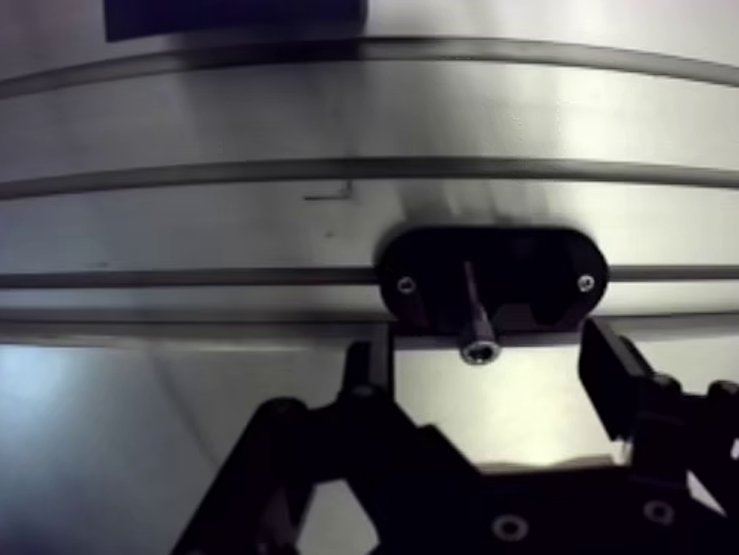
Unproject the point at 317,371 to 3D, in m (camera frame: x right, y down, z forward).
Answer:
(-0.024, 0.044, 0.265)

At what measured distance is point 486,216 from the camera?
24.0 cm

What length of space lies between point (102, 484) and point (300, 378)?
0.164 m

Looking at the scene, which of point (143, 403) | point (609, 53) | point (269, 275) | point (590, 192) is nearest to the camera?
point (609, 53)

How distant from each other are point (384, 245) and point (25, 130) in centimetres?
17.7

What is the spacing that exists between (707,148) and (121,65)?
261mm

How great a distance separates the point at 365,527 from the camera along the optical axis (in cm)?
31.9

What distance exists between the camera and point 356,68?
0.696ft

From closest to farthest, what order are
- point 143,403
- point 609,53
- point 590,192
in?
point 609,53, point 590,192, point 143,403

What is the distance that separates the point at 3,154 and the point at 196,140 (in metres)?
0.103

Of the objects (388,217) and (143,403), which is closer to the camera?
(388,217)

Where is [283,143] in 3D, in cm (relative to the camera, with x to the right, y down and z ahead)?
(-3.5, -5.5, 22.6)

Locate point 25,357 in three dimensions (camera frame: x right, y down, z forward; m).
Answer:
(-0.188, 0.043, 0.266)

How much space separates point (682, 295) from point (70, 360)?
318 millimetres

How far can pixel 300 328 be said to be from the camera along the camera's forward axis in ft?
0.869

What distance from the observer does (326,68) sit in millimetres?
212

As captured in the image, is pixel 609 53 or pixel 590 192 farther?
pixel 590 192

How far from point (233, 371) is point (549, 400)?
0.516 feet

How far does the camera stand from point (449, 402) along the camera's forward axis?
273mm

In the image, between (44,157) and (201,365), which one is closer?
(44,157)

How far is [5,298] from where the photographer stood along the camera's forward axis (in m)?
0.264

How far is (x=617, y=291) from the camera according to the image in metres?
0.256

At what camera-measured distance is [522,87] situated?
0.700 ft
